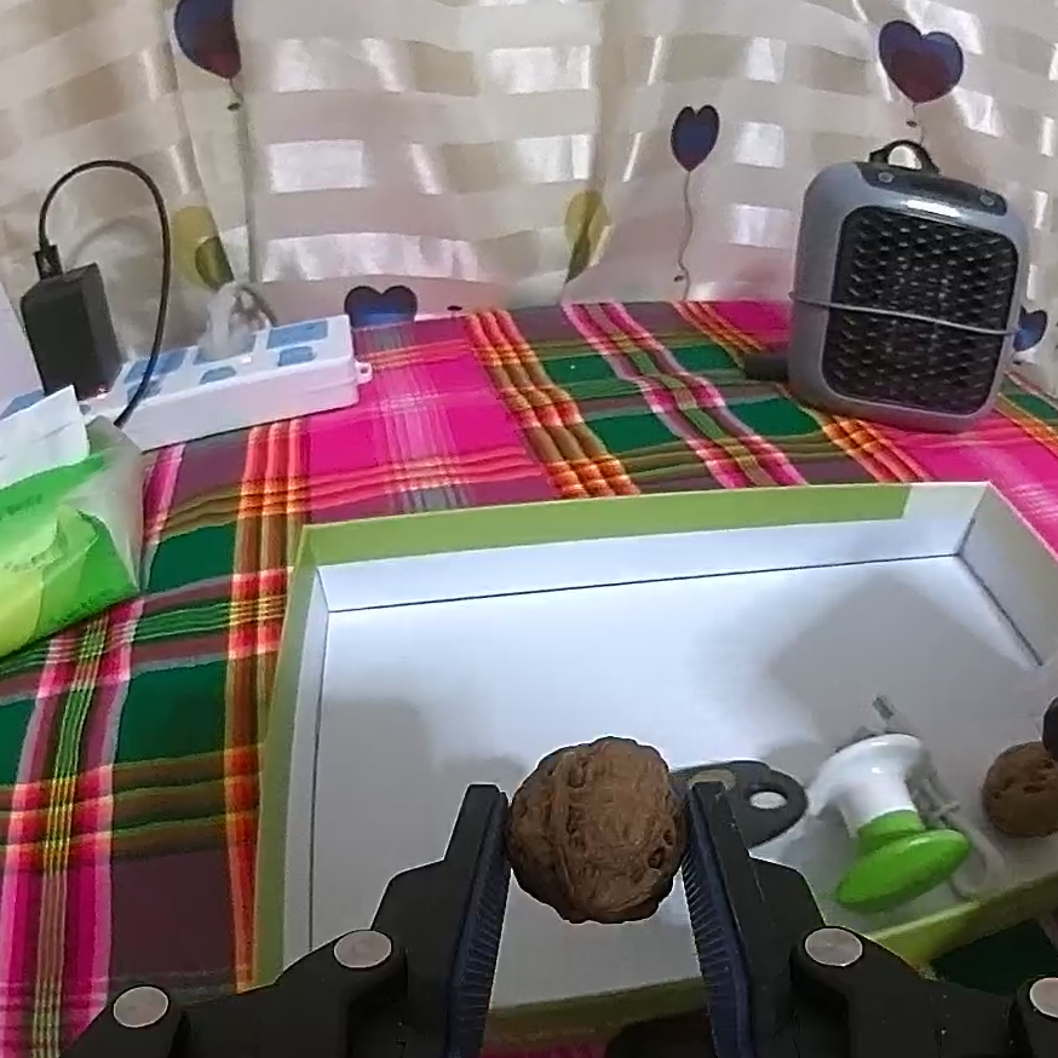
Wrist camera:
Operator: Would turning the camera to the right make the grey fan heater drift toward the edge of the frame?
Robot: no
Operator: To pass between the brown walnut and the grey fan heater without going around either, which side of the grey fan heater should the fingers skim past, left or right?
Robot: left
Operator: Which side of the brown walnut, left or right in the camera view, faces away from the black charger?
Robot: right
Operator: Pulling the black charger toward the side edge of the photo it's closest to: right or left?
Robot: left
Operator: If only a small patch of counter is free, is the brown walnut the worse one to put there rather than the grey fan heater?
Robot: no
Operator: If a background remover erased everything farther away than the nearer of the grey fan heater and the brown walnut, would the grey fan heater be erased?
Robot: yes
